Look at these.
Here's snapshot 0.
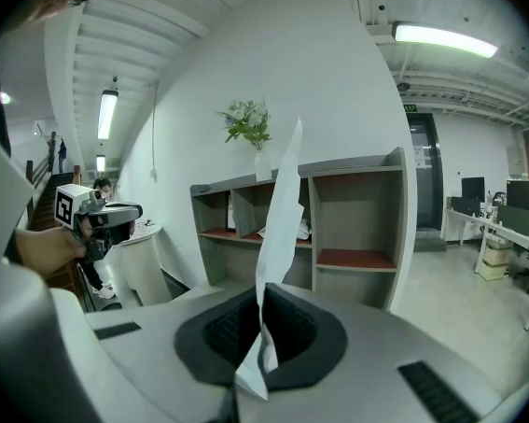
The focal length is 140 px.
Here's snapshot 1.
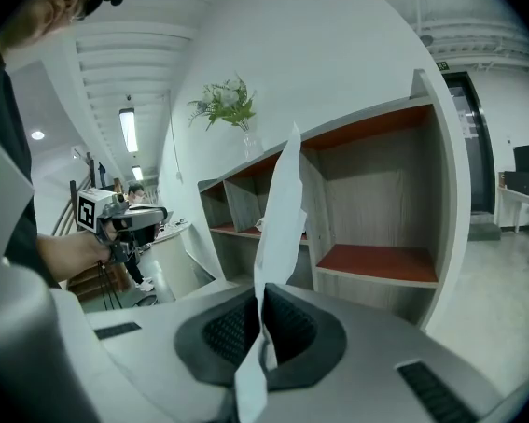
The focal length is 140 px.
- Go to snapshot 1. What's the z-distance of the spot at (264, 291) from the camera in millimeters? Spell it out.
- One hundred millimetres.
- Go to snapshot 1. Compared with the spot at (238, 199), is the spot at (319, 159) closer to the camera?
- Yes.
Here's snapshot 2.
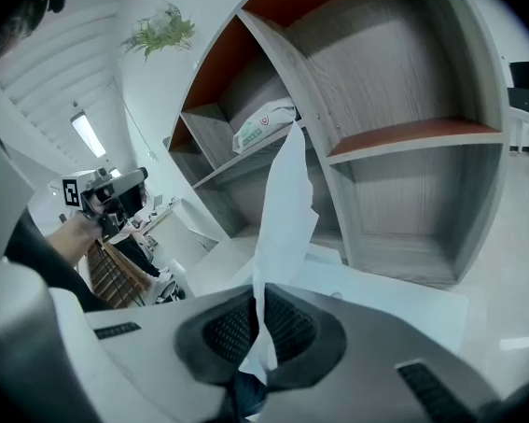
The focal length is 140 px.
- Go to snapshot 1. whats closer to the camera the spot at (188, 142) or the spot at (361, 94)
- The spot at (361, 94).
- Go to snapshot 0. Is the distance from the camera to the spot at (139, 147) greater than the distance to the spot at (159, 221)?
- Yes.
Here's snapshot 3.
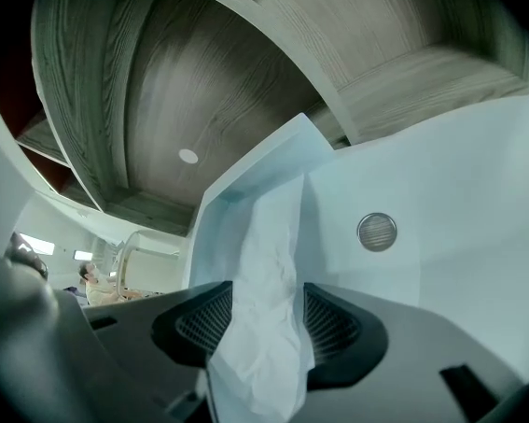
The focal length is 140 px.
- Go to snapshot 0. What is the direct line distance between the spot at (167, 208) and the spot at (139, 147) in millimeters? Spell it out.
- One thousand three hundred ninety-two millimetres.
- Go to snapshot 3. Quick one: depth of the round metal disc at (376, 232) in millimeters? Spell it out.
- Eighty-seven millimetres.
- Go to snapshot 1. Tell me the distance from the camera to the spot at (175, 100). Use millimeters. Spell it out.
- One thousand two hundred twelve millimetres.
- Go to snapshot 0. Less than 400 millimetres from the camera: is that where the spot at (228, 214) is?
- No.
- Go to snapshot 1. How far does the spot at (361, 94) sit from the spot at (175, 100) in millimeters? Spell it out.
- One thousand eight hundred eighty-eight millimetres.
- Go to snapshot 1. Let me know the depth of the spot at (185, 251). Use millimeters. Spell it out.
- One thousand two hundred sixty-two millimetres.
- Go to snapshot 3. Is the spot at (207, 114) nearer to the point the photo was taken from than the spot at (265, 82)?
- No.
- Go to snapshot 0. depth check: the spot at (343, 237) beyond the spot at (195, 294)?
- No.
